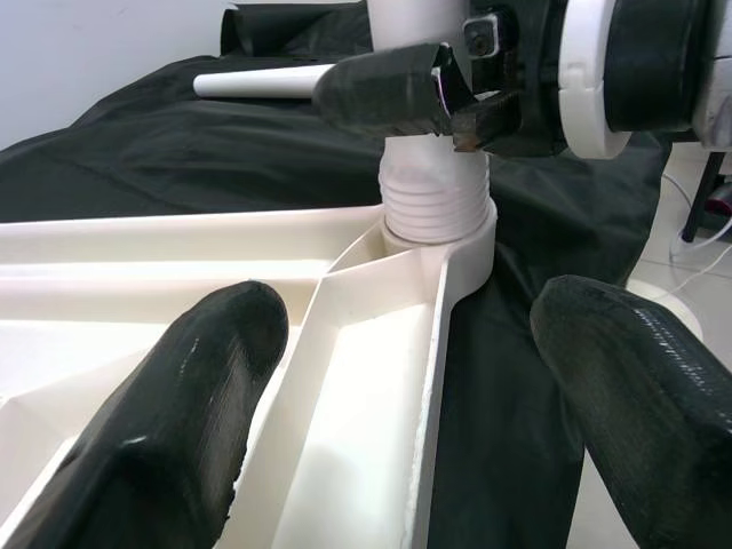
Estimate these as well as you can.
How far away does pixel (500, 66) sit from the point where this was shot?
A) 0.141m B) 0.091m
A)
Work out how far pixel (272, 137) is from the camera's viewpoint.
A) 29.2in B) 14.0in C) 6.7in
B)
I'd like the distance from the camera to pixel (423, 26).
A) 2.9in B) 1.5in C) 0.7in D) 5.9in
D)
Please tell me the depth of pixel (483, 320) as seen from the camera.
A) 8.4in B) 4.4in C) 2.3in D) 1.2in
A)
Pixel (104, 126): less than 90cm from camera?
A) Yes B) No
A)
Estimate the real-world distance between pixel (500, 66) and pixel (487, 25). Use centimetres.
1.5cm
